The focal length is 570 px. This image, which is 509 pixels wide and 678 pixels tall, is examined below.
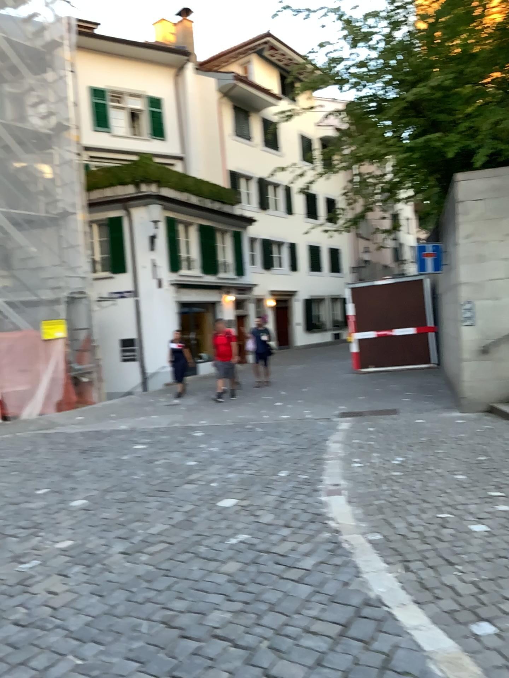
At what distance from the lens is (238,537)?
152 inches

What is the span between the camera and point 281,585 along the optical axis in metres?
3.11

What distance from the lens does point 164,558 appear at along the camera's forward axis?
11.7 ft

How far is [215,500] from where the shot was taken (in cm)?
474

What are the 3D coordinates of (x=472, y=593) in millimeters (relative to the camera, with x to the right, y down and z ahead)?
(1091, 1307, 2828)

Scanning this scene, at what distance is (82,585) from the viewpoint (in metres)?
3.25

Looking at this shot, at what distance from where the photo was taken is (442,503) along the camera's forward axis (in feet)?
13.8

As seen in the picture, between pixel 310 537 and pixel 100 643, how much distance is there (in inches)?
63.0

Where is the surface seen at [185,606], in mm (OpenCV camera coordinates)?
(-350, 1422, 2928)

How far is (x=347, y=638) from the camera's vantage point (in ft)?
8.39

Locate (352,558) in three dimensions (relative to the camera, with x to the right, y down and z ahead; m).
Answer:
(0.60, 1.37, 3.40)

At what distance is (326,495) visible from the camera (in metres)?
4.68

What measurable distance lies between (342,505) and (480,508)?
1.00 m

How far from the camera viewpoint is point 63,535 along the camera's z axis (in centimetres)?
411
